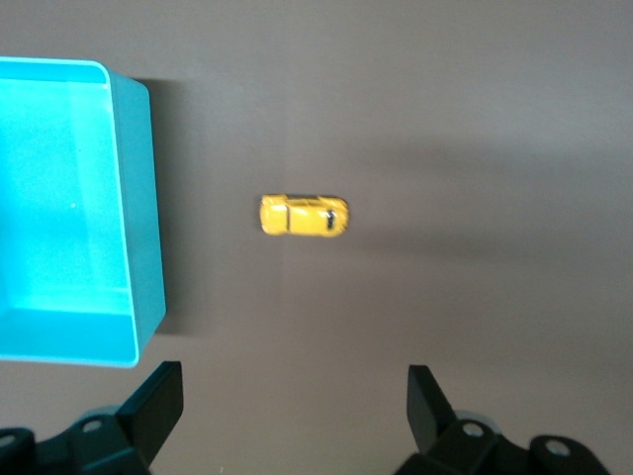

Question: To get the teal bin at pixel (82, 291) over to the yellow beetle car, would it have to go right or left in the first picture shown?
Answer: right

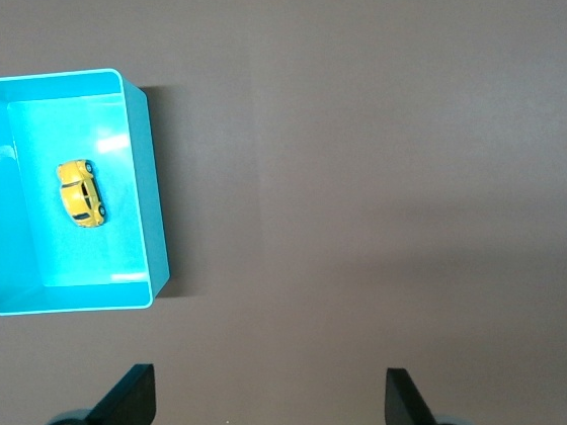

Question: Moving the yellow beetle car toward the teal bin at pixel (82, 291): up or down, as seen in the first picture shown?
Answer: down

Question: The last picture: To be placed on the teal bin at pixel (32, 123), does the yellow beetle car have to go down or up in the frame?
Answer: up

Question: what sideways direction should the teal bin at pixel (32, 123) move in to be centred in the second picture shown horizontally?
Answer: right

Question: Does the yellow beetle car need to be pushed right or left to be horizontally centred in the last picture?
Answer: right

